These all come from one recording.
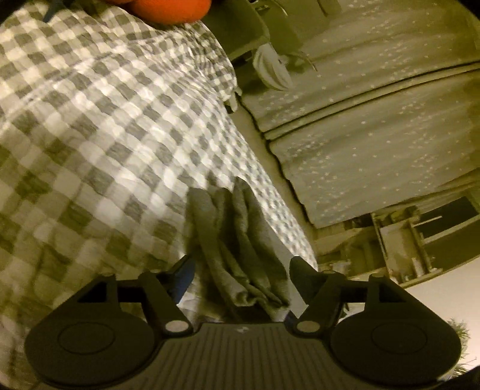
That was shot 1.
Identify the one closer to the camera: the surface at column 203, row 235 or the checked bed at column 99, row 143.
the checked bed at column 99, row 143
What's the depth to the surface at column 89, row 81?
12.7 cm
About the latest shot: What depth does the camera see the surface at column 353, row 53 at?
124.7 cm
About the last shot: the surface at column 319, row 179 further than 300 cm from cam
no
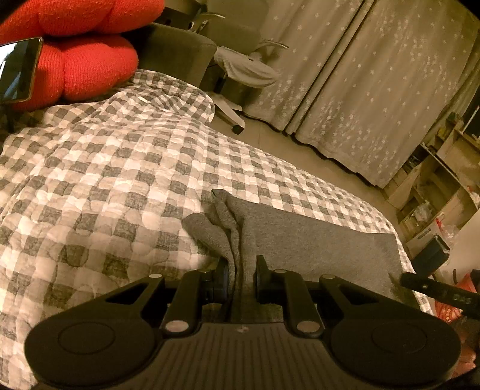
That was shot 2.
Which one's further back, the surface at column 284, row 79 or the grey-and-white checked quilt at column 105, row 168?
the surface at column 284, row 79
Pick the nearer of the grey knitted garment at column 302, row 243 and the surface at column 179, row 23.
the grey knitted garment at column 302, row 243
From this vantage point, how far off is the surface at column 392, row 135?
164.6 cm
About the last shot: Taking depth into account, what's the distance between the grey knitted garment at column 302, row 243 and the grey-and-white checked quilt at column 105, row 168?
19.4 cm
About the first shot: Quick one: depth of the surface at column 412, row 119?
141.7 cm
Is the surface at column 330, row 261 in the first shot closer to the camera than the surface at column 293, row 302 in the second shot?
no
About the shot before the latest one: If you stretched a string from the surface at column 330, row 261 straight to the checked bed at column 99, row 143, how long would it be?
223.6 cm
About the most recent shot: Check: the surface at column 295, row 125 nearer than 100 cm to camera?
no
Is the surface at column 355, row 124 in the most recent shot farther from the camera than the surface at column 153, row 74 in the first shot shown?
yes
